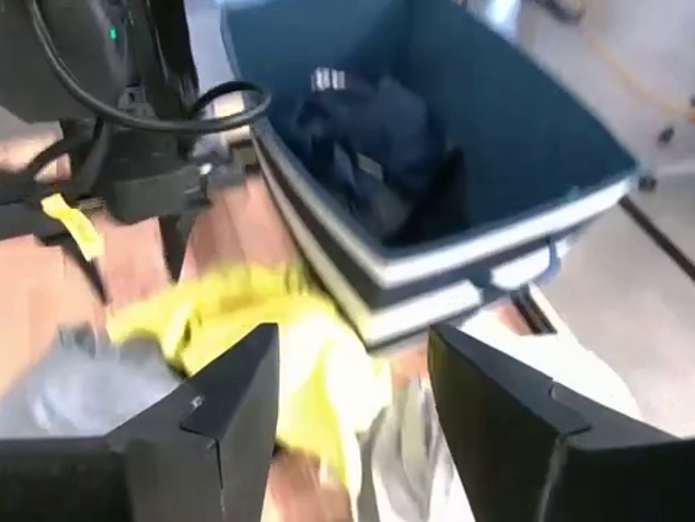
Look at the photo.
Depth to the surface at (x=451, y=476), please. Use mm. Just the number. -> 457
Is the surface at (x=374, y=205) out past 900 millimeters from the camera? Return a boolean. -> false
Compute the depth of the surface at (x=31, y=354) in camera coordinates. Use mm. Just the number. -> 528
